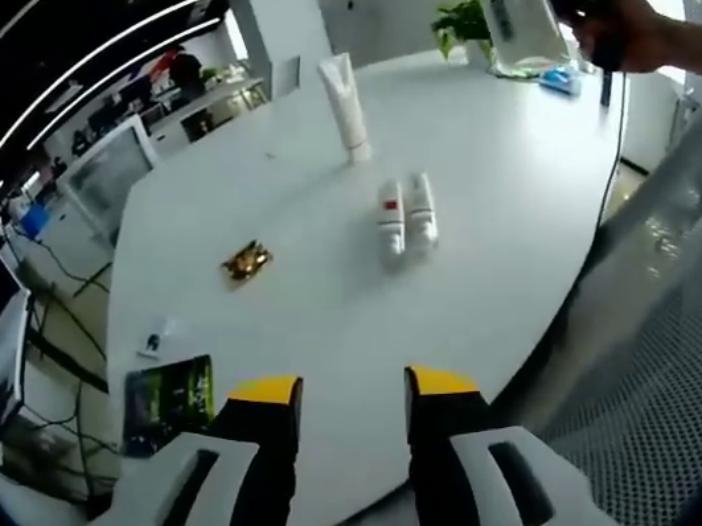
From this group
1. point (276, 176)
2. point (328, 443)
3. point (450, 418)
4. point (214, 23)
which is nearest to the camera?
point (450, 418)

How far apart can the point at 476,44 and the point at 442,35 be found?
0.163 metres

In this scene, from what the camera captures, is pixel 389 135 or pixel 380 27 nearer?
pixel 389 135

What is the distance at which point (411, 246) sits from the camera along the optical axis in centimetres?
30.3

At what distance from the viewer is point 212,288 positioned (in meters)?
0.333

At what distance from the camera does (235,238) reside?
1.288ft

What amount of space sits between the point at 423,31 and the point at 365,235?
285.5 centimetres

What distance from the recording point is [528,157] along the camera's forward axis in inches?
14.47

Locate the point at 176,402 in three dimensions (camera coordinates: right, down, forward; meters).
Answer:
(-0.182, 0.151, 0.228)

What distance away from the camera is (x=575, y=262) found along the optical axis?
233 millimetres

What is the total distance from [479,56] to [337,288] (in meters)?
1.035

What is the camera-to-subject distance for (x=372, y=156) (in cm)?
46.1

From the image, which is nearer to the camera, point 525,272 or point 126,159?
point 525,272

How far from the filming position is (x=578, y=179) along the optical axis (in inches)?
12.23

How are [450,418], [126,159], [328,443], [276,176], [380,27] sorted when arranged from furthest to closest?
[380,27]
[126,159]
[276,176]
[328,443]
[450,418]

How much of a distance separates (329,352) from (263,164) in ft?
1.479

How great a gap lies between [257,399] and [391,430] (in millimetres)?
146

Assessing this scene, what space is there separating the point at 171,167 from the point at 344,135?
0.712 meters

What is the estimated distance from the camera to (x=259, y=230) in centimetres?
39.1

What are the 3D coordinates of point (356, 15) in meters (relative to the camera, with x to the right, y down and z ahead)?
(0.073, -2.839, 2.295)

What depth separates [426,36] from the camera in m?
2.011

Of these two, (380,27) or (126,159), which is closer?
(126,159)

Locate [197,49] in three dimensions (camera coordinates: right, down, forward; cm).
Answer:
(-305.0, -414.9, 370.6)
